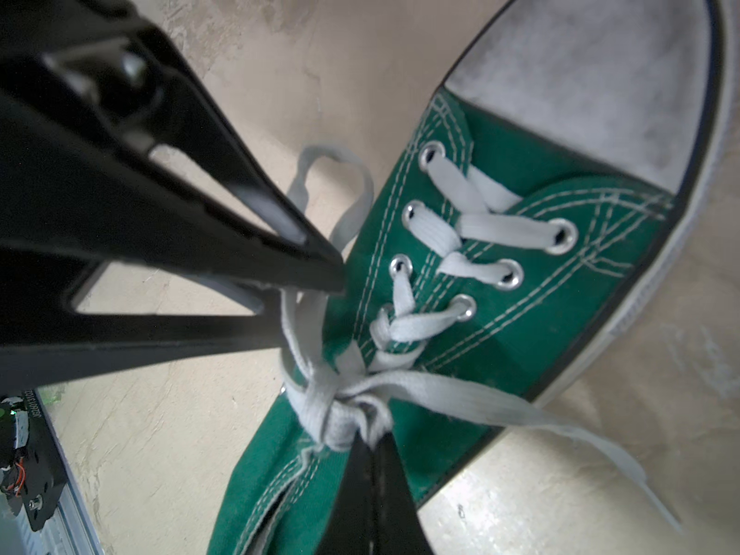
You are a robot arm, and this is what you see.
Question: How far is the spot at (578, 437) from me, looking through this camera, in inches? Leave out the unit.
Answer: 4.3

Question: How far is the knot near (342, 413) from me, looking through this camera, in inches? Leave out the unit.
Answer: 3.4

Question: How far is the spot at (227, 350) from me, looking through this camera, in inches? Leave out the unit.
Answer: 3.6

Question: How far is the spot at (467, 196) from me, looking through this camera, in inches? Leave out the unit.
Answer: 3.7

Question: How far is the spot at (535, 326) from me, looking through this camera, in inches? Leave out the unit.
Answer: 3.7

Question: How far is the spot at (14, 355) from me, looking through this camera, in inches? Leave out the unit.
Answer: 2.5

